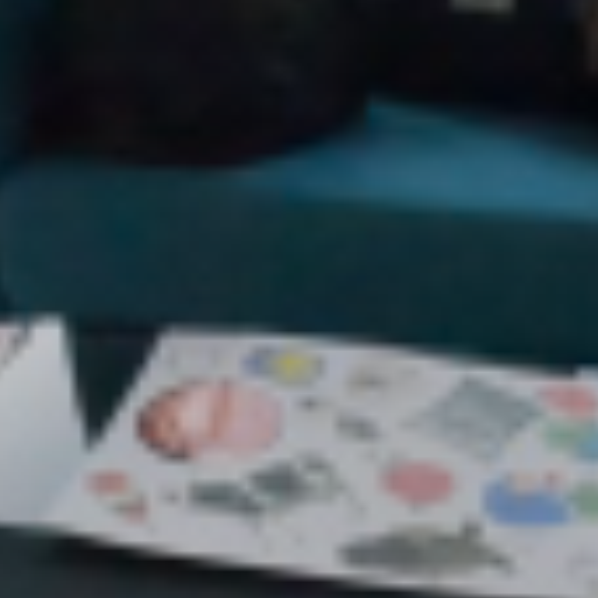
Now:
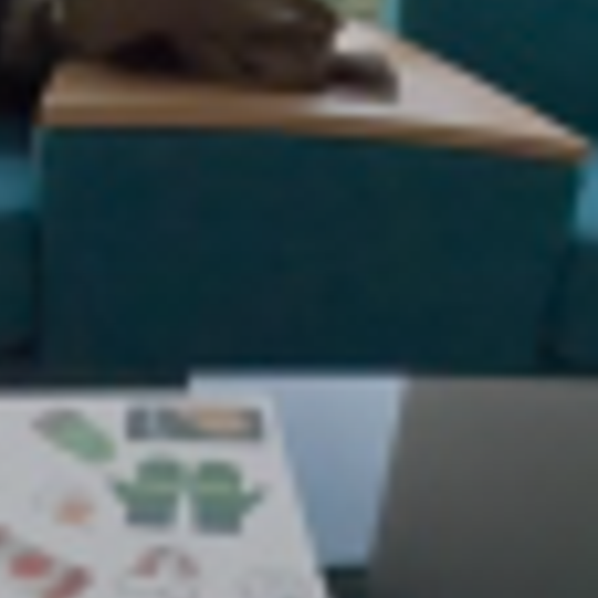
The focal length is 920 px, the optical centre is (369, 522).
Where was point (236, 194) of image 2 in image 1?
out of view
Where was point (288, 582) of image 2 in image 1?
out of view
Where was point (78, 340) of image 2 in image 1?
out of view
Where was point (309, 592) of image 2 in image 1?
out of view
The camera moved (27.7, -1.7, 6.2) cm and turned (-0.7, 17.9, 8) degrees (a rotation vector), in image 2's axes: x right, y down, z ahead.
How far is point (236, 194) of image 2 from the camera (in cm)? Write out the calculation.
Same point in image 1: out of view, so can't triangulate
Estimated depth ≈ 69.3 cm
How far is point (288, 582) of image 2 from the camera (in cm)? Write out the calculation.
Same point in image 1: out of view, so can't triangulate
Estimated depth ≈ 32.2 cm
